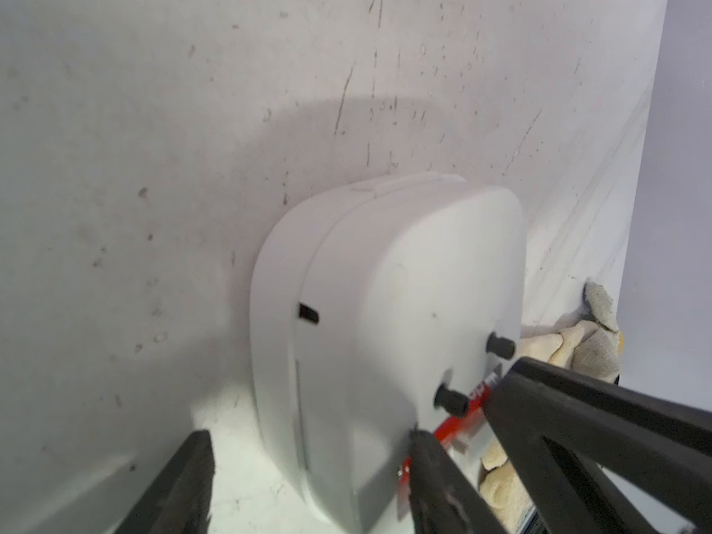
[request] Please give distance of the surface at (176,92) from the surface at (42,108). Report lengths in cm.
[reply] 2.5 cm.
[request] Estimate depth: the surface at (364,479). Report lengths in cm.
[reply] 9.1 cm.
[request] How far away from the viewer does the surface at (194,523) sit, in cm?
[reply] 6.4 cm.
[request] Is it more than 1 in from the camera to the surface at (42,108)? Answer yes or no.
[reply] Yes.
